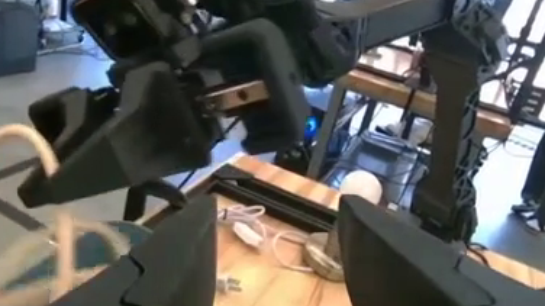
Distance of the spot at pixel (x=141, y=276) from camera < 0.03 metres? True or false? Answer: false
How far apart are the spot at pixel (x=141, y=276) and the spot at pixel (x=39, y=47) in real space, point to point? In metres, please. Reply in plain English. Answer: The segment joining the spot at pixel (x=141, y=276) and the spot at pixel (x=39, y=47) has a length of 4.432 metres.
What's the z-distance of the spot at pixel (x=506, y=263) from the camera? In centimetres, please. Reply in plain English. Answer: Along the camera's viewing axis, the spot at pixel (x=506, y=263) is 84.6 centimetres out.
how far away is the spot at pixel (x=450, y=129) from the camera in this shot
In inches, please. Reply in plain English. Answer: Measured from the camera, the spot at pixel (x=450, y=129) is 24.0 inches away.
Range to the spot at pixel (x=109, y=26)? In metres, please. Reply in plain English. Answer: The spot at pixel (x=109, y=26) is at a depth of 0.270 metres.
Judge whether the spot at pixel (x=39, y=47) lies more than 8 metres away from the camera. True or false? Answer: false
